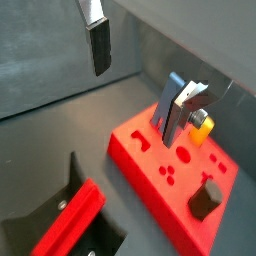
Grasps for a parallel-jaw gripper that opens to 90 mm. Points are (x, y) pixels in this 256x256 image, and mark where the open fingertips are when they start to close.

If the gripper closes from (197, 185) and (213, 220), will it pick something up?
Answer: Yes

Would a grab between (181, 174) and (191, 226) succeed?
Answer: No

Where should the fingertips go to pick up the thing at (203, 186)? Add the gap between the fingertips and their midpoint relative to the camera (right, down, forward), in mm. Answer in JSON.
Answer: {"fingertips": [[191, 184], [215, 221]], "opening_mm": 55, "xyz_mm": [133, 96, 267]}

